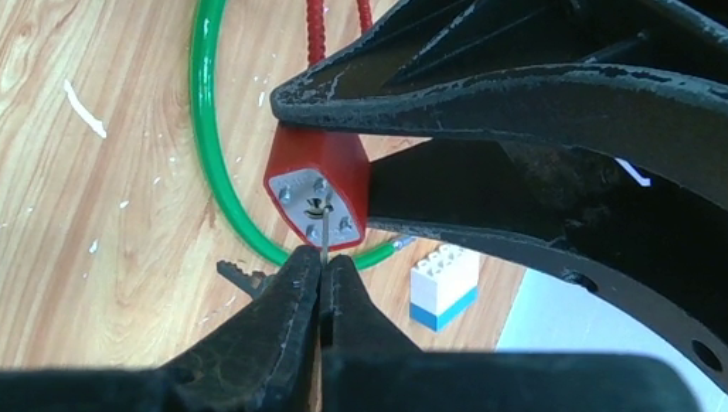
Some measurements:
**Relative to the camera, is the surface at (204, 125) farther off than the surface at (677, 254)? (Y/N)**
Y

**Let me know the depth of the surface at (197, 234). Answer in inches.**
It's 14.0 inches away.

**What's the z-distance of the surface at (673, 283) from the camera, in inches?**
Estimated at 5.2 inches.

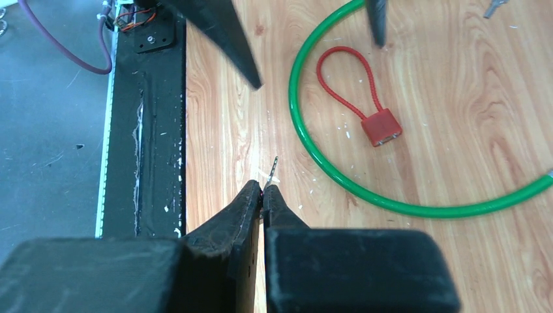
**Relative to the camera, is the surface at (70, 113) farther off than the surface at (530, 91)? (Y/N)**
Y

**Let me know the depth of the surface at (397, 170). Answer in inches.**
It's 12.0 inches away.

**What's the z-distance of the surface at (116, 36) from the camera, in inches?**
Estimated at 18.1 inches.

